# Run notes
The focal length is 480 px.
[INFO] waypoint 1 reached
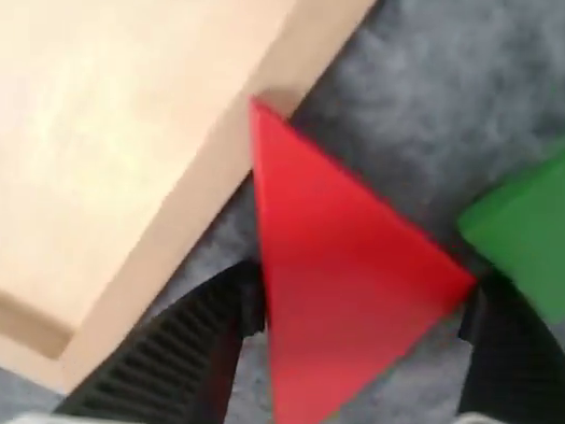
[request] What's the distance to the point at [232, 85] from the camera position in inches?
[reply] Seen from the camera, the point at [232, 85] lies at a depth of 3.9 inches.
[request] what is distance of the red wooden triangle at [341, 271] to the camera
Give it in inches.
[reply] In camera coordinates, the red wooden triangle at [341, 271] has a depth of 4.1 inches.
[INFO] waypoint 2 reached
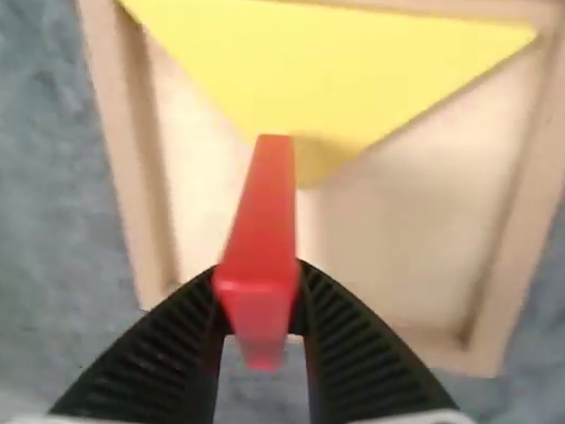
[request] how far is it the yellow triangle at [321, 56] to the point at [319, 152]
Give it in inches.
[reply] distance from the yellow triangle at [321, 56] to the point at [319, 152] is roughly 1.0 inches
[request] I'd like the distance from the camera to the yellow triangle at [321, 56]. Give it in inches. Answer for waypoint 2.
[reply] The camera sees the yellow triangle at [321, 56] at a depth of 4.6 inches.
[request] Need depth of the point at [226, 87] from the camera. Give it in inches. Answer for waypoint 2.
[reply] The point at [226, 87] has a depth from the camera of 5.0 inches.
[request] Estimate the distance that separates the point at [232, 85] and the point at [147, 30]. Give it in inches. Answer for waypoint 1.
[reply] The estimated distance from the point at [147, 30] to the point at [232, 85] is 0.7 inches.
